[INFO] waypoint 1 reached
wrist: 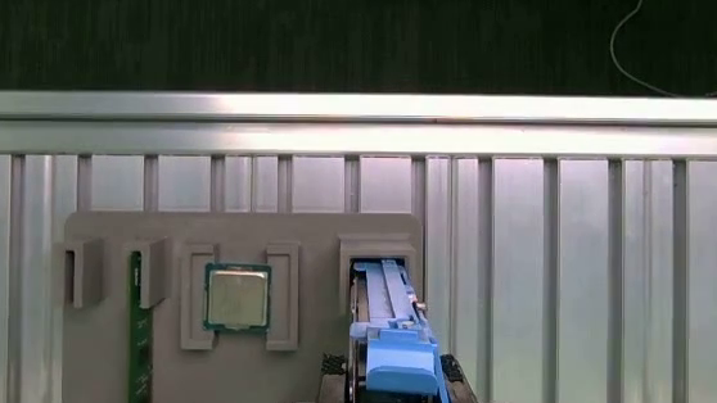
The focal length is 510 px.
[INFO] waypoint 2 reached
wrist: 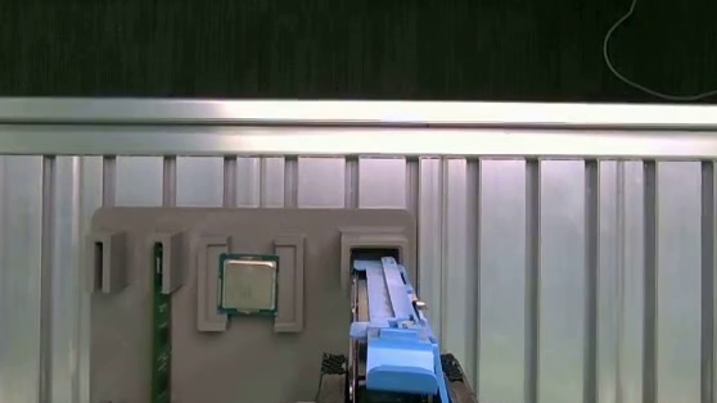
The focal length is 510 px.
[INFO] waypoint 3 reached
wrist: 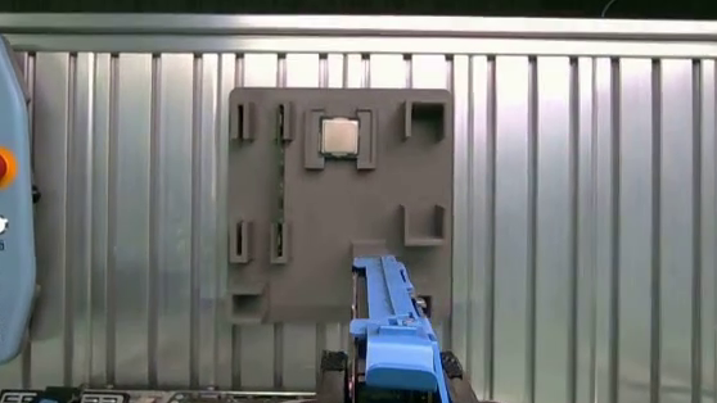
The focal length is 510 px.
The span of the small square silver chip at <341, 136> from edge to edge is 1.3 inches.
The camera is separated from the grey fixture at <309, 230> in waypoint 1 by 11.5 inches.
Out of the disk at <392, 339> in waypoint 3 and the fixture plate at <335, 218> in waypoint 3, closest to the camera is the disk.
